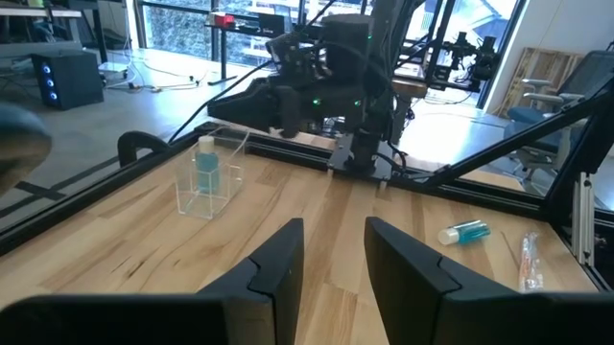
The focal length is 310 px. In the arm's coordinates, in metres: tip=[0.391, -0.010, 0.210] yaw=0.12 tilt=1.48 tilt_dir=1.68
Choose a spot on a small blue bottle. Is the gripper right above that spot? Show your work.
Small blue bottle: at (205, 157)
Where the gripper would land: below the picture
Error right in the picture ≈ -0.153 m
Error up in the picture ≈ 0.349 m
Picture right, in the arm's axes = (cos(yaw), sin(yaw)) = (cos(0.12), sin(0.12)) = (0.993, 0.120)
Picture up, in the arm's axes = (-sin(yaw), cos(yaw)) = (-0.120, 0.993)
Move = error right * picture right + error up * picture up = -0.153 * (0.993, 0.120) + 0.349 * (-0.120, 0.993) = (-0.194, 0.328) m
New position = tip + move = (0.391, -0.010) + (-0.194, 0.328) = (0.197, 0.318) m
Distance to move = sqrt((-0.194)^2 + 0.328^2) = 0.381 m
Lined up (within 0.02 m)? 0.381 >= 0.02, so no
